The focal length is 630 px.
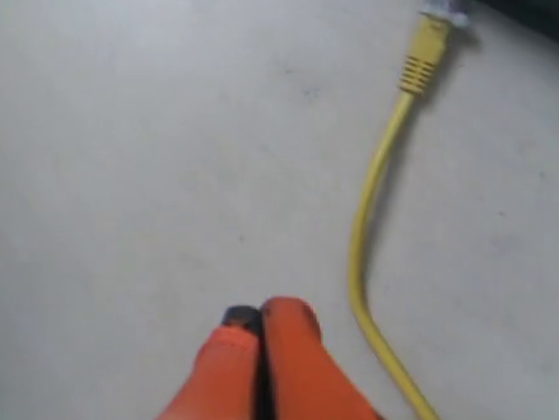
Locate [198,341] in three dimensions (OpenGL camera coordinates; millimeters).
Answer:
(-31, -51, -243)

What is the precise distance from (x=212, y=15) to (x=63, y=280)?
12.3 centimetres

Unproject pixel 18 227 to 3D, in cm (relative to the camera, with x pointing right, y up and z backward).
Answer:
(-10.8, -0.7, -25.8)

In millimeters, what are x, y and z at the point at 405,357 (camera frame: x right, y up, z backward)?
(45, -53, -230)

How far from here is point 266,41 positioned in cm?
24.3

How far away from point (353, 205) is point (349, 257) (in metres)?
0.020

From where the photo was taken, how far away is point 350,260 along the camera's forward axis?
23.1 cm

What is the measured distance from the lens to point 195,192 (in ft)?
0.804

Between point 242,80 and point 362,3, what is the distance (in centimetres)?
5.4

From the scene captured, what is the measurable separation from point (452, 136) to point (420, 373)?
86 millimetres

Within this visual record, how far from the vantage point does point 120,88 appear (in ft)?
0.830

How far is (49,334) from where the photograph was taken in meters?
0.254

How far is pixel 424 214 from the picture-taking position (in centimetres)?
23.1

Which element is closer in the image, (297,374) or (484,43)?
(297,374)

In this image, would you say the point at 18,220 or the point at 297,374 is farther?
the point at 18,220

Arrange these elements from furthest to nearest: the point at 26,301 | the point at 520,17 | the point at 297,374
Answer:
the point at 26,301
the point at 520,17
the point at 297,374

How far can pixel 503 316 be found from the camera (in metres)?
0.225

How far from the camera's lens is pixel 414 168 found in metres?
0.232

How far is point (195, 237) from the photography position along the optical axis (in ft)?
0.802

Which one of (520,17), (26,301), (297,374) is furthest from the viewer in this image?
(26,301)

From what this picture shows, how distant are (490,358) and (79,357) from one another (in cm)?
15.6

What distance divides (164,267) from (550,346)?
142mm
